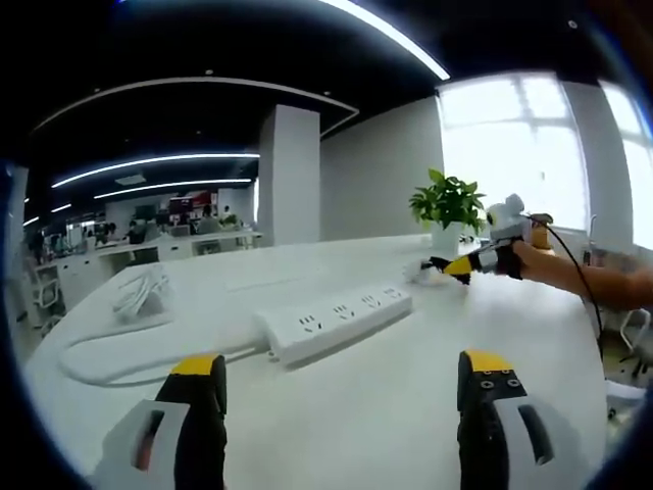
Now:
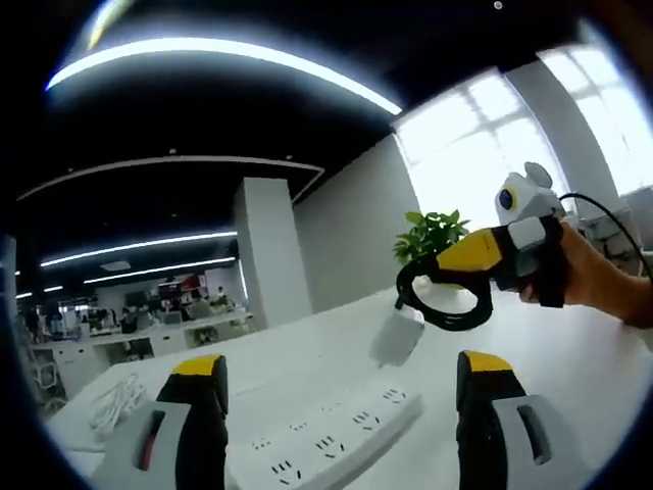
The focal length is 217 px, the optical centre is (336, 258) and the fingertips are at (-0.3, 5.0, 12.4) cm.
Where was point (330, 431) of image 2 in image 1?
[344, 302]
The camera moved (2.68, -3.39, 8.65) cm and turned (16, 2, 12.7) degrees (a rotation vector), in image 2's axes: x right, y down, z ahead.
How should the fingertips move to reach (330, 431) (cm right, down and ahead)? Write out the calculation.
Same point in image 1: (344, 302)
Lens distortion: too large to triangulate
Depth by eye ≈ 14.8 cm
Right of the camera ≈ -0.6 cm
Down from the camera ≈ 15.5 cm
From the fingertips = (right, down, depth) − fingertips = (-0.6, 15.5, 14.8) − (-0.3, 5.0, 12.4) = (-0.3, 10.5, 2.4) cm
Would the fingertips close on that exact spot? no
